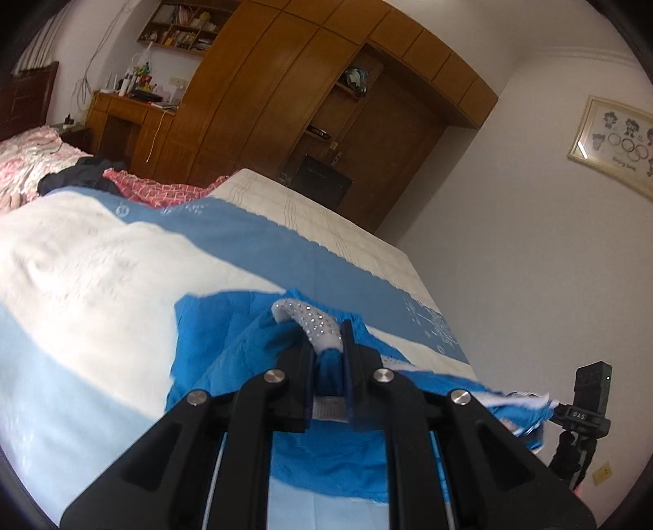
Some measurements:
What's the front-to-back distance from the bright blue puffer jacket at (x=228, y=326) to the wooden wardrobe at (x=285, y=102), relative to the camera? Report lengths in m. -> 1.32 m
Relative to the surface at (x=394, y=420), how far back does the surface at (x=258, y=75) sit? Report lengths in m. -> 1.41 m
How far do you reckon the bright blue puffer jacket at (x=228, y=326) is from the wooden wardrobe at (x=285, y=102)? Report lengths in m. -> 1.91 m
closest to cam between the surface at (x=410, y=234) and the surface at (x=293, y=146)? -> the surface at (x=293, y=146)
Which sits further from the lens, the surface at (x=139, y=372) or the surface at (x=233, y=109)? -> the surface at (x=233, y=109)
please estimate depth for the surface at (x=418, y=72)
Report lengths in m. -> 1.52 m
